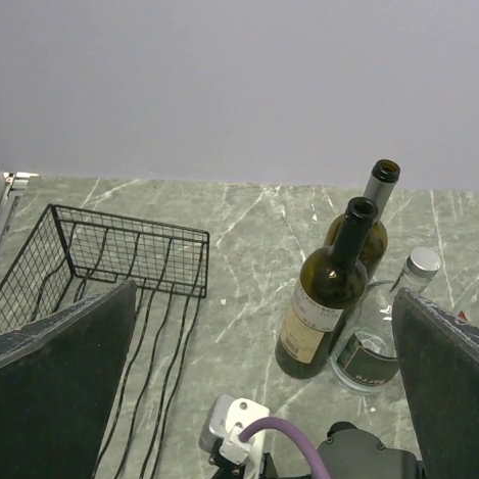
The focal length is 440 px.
Operator: A caption banner slides in from one edge of the photo. From which edge, bottom or top, must it come to cover the labelled bottle at [365, 365] before the long-necked bottle at [386, 170]?
Robot: Bottom
Operator: Would the labelled bottle at [365, 365] have a smaller row number than the long-necked bottle at [386, 170] in an image array where row 0 is the top?
Robot: No
Operator: To line up the gripper with the long-necked bottle at [386, 170], which way, left or right, should the long-necked bottle at [386, 170] be moved in the camera's view?
Robot: Left
Operator: Sorting detections by x ascending, would the labelled bottle at [365, 365] come before or after an object sitting exactly at the image centre?
Robot: After
Operator: Which half of the picture (right or left) would you mask so that the long-necked bottle at [386, 170] disappears?
Robot: Right
Operator: After a left-right mirror of this image, would the labelled bottle at [365, 365] sit in the left or right half?
Robot: Left
